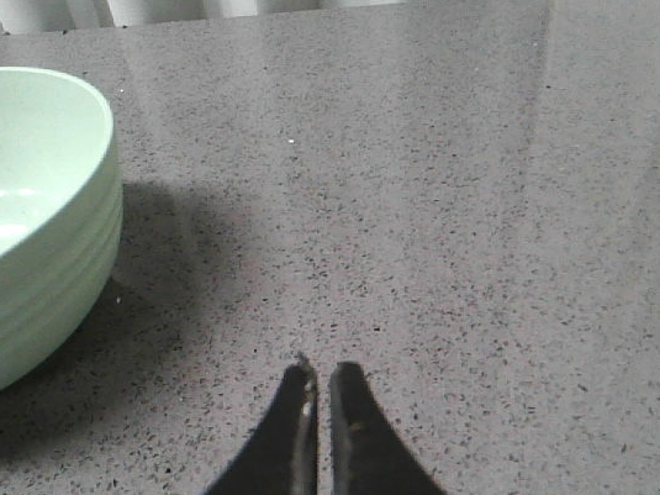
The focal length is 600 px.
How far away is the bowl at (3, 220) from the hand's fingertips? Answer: About 11.4 in
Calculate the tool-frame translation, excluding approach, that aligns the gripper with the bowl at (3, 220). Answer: 6.8 in left / 1.5 in down
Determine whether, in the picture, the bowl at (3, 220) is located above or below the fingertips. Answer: Above
